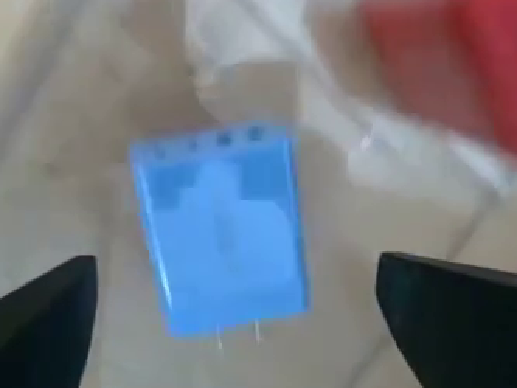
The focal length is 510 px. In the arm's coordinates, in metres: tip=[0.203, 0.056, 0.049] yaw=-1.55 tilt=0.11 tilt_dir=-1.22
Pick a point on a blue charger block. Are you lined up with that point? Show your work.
Blue charger block: pixel (215, 177)
Spot straight below the gripper: (224, 224)
Gap right in the image ~ -0.002 m
Gap up in the image ~ 0.013 m
Image right, in the arm's axes = (cos(yaw), sin(yaw)) = (cos(-1.55), sin(-1.55)) = (0.021, -1.000)
Image up, in the arm's axes = (-sin(yaw), cos(yaw)) = (1.000, 0.021)
Move = gap right * image right + gap up * image up = -0.002 * (0.021, -1.000) + 0.013 * (1.000, 0.021) = (0.013, 0.002) m
Target = tip + move = (0.203, 0.056) + (0.013, 0.002) = (0.216, 0.058) m
Distance to move = sqrt(0.013**2 + 0.002**2) = 0.013 m
Lined up (within 0.02 m)? 0.013 < 0.02, so yes
